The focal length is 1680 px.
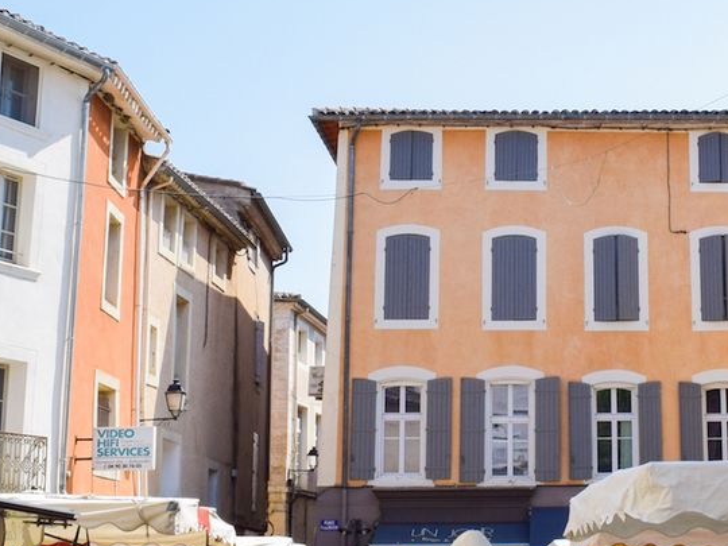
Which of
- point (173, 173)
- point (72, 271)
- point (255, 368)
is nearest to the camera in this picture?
point (72, 271)

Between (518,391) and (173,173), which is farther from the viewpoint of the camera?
(518,391)

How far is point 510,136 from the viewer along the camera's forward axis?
36.8 meters

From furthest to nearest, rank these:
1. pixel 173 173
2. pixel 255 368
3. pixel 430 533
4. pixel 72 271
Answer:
1. pixel 255 368
2. pixel 430 533
3. pixel 173 173
4. pixel 72 271

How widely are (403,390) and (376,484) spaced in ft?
6.96

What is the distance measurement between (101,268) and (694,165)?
52.2ft

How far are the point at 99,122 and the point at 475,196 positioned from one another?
41.3 feet

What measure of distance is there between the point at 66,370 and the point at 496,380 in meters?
13.6

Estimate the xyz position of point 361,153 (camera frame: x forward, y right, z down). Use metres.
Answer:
(36.85, -0.03, -2.63)

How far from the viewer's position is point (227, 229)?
36237 mm

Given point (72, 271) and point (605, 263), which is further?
point (605, 263)

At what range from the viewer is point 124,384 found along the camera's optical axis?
27.4 meters

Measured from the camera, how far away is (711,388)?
35.7 m

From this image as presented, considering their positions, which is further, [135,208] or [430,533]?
[430,533]

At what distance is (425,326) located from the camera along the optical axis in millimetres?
36154

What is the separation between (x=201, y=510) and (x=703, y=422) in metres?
21.3

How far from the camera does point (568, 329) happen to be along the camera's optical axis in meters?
36.1

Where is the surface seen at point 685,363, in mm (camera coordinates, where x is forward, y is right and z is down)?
(35726, 6907, 1962)

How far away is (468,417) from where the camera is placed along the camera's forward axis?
35.5 m

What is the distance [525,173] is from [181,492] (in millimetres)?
10743

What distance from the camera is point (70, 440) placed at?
24357 millimetres

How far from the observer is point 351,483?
35.2 metres

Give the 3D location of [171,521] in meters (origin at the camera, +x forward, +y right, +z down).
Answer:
(14.56, -1.59, 2.07)
